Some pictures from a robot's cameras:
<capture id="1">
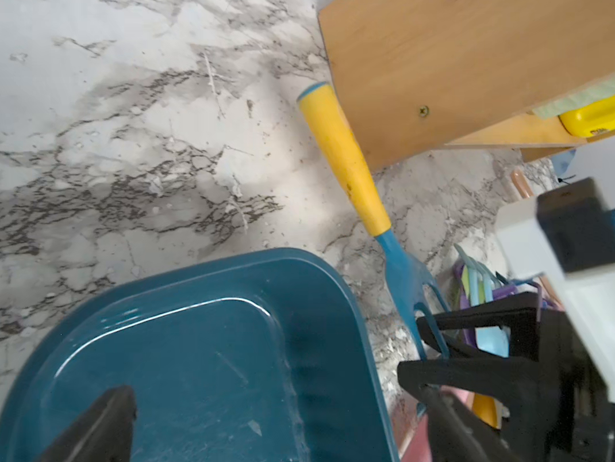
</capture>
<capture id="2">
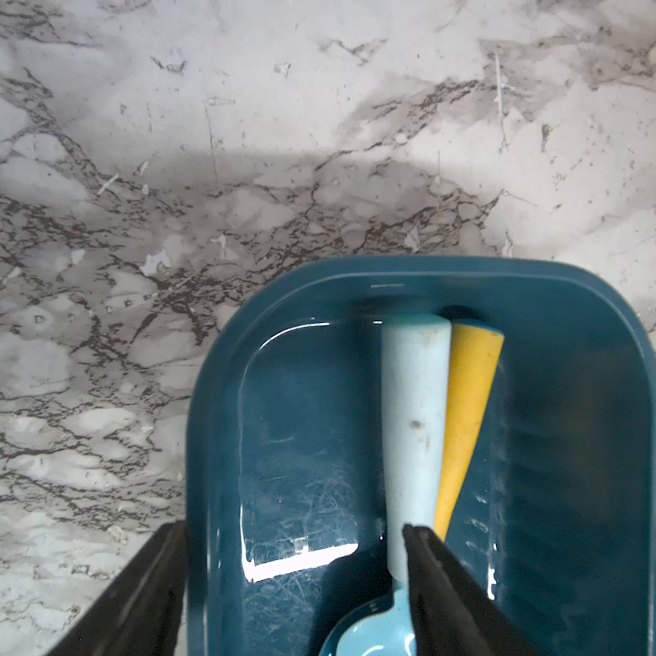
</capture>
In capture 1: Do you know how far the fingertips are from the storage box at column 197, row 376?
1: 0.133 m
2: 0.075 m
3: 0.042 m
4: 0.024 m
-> 1
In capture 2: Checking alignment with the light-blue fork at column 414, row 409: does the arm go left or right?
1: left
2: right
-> 2
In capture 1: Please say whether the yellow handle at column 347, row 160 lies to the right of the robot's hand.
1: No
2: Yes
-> 2
